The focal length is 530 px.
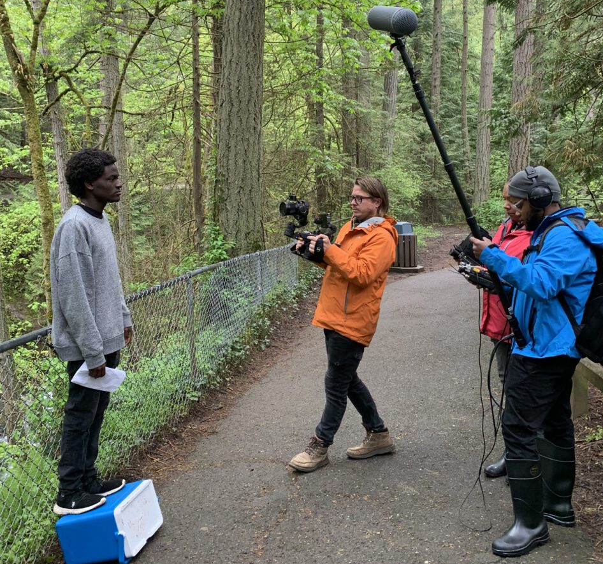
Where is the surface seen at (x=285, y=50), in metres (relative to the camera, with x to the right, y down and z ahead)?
(-0.34, -4.93, 11.29)

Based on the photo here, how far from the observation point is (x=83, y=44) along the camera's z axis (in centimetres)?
998

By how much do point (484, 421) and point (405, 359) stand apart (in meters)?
2.09

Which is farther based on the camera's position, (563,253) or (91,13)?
(91,13)

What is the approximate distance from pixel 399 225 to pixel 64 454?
11.6 m

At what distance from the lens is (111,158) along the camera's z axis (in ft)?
10.8

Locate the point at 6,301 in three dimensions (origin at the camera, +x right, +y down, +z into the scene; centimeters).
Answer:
(-1131, 75, 2039)

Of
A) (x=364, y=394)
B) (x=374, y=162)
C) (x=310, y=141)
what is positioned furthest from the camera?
(x=374, y=162)

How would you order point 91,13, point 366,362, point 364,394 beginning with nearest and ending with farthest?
point 364,394 < point 366,362 < point 91,13

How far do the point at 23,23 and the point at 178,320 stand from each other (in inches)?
452

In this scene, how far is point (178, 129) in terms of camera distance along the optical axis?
45.9 feet

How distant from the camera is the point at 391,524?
325cm

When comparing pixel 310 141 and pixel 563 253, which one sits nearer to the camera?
pixel 563 253

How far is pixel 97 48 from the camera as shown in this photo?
10.0 m

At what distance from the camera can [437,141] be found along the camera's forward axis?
9.48 ft

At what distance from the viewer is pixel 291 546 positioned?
310 centimetres

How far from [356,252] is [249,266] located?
4.07 m

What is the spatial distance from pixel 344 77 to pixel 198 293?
11310 millimetres

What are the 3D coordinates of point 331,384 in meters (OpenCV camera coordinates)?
(0.22, 0.74, 3.83)

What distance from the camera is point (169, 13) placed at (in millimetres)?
12192

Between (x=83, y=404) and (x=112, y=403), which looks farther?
(x=112, y=403)

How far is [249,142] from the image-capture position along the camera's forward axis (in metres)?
8.07

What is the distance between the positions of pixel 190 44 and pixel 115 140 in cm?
523
